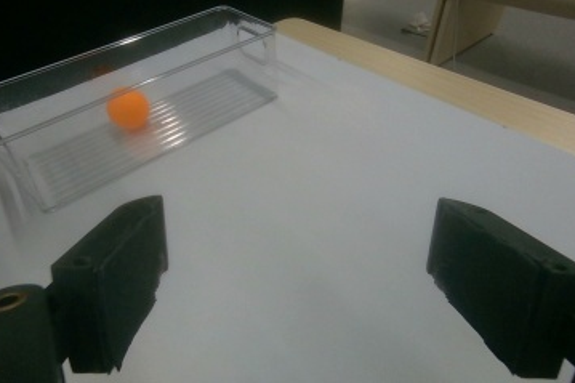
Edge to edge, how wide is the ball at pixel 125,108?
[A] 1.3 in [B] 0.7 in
A
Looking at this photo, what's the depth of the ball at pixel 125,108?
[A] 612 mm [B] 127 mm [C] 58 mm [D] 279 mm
D
